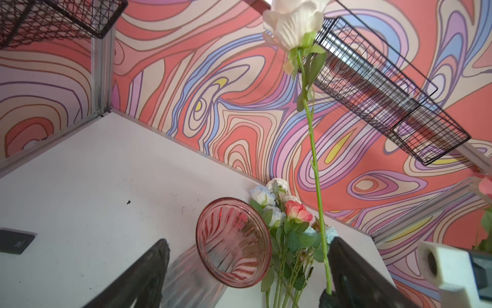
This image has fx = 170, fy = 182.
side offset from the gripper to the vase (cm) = 1.1 left
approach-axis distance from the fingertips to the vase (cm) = 10.4
